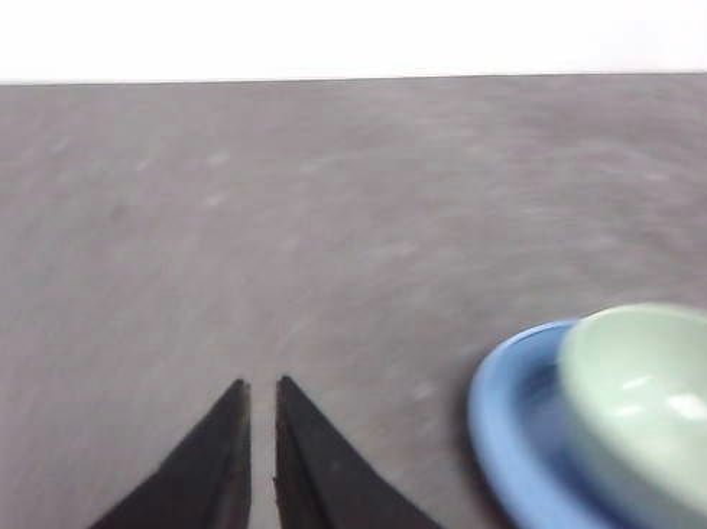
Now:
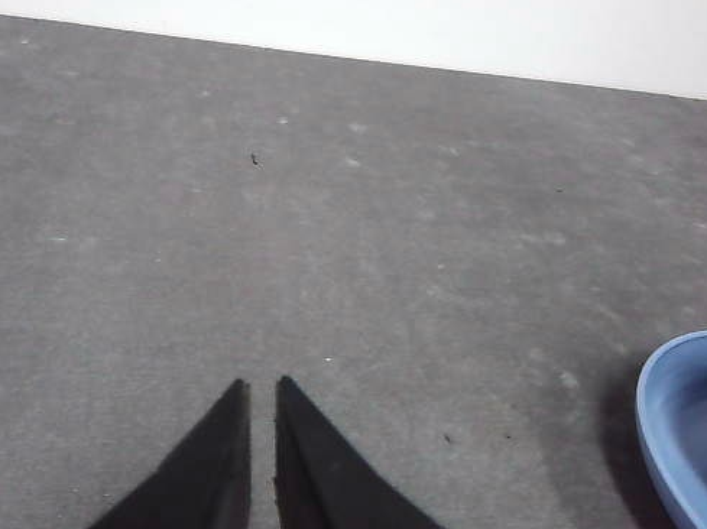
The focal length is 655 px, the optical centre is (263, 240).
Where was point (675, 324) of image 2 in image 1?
[511, 320]
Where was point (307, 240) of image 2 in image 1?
[178, 294]
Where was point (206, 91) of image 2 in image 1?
[62, 143]
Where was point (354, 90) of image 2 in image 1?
[211, 117]
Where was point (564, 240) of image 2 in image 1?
[413, 248]
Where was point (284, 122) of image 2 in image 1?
[144, 166]
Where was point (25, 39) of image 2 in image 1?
out of view
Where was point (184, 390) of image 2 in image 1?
[70, 485]
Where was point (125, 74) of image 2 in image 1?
out of view
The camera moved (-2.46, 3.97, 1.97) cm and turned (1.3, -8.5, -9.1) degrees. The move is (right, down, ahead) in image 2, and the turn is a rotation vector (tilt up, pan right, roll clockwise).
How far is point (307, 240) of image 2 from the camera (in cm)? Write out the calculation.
Match in image 1: (178, 294)
Lens distortion: small
Without the rotation = (178, 294) rotated by (-1.3, 8.5, 9.1) degrees = (267, 302)
Shift in y = 302 - 240 = 62 px
Pixels from centre = 302 - 240 = 62 px
Depth = (focal length * move down - pixels from centre * move ahead) / shift = (655 * 3.97 - 62 * 1.97) / 62 = (2600.35 - 122.14) / 62 = 2478.21 / 62 = 40.0 cm
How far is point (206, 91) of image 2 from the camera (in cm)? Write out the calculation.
Match in image 1: (62, 143)
Lens distortion: small
Without the rotation = (62, 143) rotated by (-1.3, 8.5, 9.1) degrees = (180, 139)
Shift in y = 139 - 91 = 48 px
Pixels from centre = 139 - 240 = -101 px
Depth = (focal length * move down - pixels from centre * move ahead) / shift = (655 * 3.97 - (-101) * 1.97) / 48 = (2600.35 - (-198.97)) / 48 = 2799.32 / 48 = 58.3 cm
